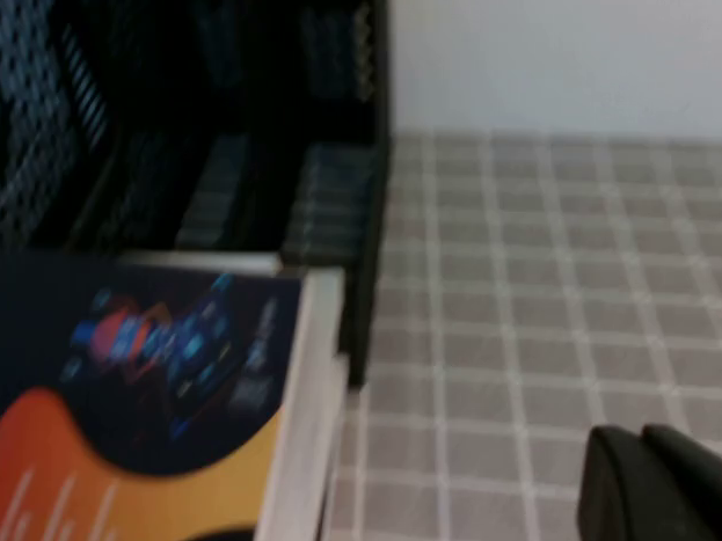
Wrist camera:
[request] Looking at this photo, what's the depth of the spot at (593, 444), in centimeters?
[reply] About 11.3 centimeters.
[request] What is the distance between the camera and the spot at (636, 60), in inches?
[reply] About 22.9 inches.
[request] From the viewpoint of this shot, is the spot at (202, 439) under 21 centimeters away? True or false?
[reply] False.
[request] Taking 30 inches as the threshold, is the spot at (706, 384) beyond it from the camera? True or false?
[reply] False.
